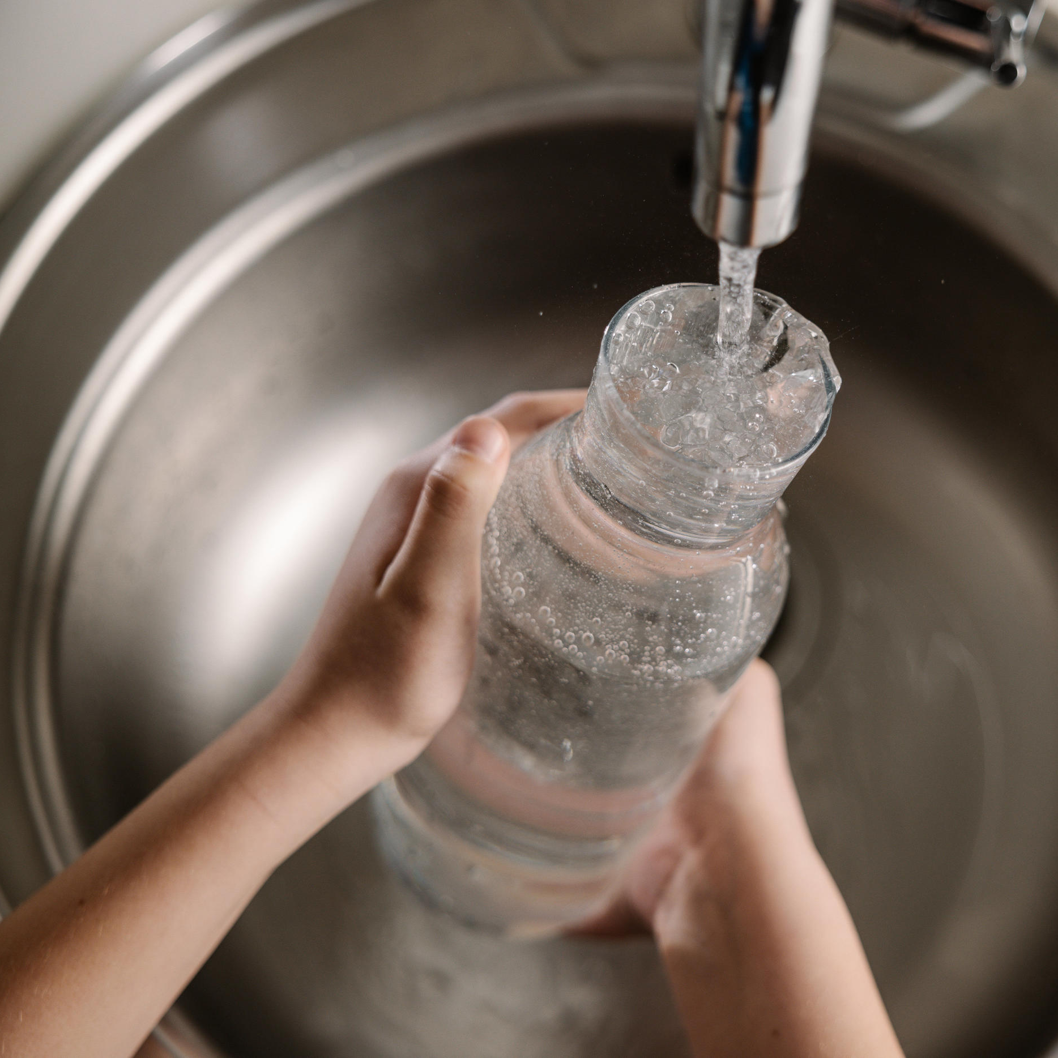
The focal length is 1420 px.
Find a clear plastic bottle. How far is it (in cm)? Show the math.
Position in the image: (611, 613)
Edges: (473, 922), (764, 294)
Apparent span = sqrt((764 - 473)^2 + (922 - 294)^2) = 692 px
Physical span ≈ 17.0 cm
Depth = focal length * physical span / apparent span = 1420 * 17.0 / 692 = 34.9 cm
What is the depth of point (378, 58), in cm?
44.4
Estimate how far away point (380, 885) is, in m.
0.41
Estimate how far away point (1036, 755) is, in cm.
43.9
